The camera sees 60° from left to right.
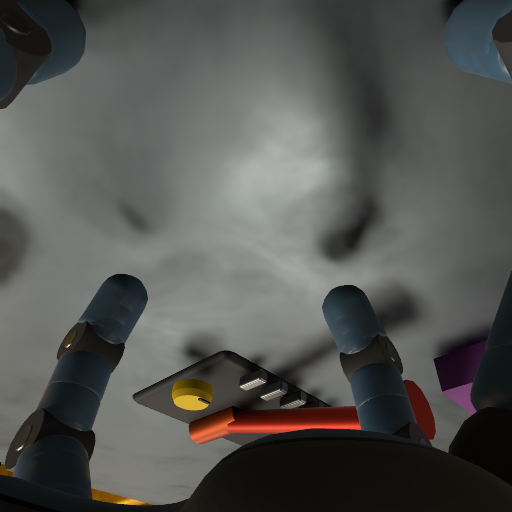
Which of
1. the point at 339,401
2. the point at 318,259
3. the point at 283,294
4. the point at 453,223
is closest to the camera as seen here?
the point at 453,223

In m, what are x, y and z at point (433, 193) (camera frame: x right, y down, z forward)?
(0.073, -0.026, 0.182)

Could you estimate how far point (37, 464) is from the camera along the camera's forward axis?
0.136 metres

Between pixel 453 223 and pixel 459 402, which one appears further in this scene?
pixel 459 402

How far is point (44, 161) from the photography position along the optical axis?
0.178 m

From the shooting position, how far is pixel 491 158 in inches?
6.65

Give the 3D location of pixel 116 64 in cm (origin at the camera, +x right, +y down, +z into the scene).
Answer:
(-4.7, -6.4, 14.7)

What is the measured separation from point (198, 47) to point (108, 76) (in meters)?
0.033

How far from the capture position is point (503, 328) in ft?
0.203

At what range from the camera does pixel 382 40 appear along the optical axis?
13.9 centimetres

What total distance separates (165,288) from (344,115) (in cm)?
13.1

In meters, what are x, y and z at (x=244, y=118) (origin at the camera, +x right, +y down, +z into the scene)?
(-0.004, -0.050, 0.160)

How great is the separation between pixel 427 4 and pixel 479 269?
0.430 ft

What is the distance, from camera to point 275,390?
0.960 ft

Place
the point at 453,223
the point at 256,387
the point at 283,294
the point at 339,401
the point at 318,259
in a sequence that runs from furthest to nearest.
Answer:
the point at 339,401 > the point at 256,387 > the point at 283,294 > the point at 318,259 > the point at 453,223

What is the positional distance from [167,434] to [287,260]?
0.251 m

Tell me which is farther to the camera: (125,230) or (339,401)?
(339,401)

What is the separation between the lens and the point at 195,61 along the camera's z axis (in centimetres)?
14.6

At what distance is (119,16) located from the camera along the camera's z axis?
136 mm

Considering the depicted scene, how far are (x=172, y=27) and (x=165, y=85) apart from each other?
2.0 centimetres

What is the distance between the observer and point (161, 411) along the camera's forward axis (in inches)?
13.42

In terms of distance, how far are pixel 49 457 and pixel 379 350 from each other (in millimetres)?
126

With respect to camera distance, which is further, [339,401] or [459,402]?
[339,401]
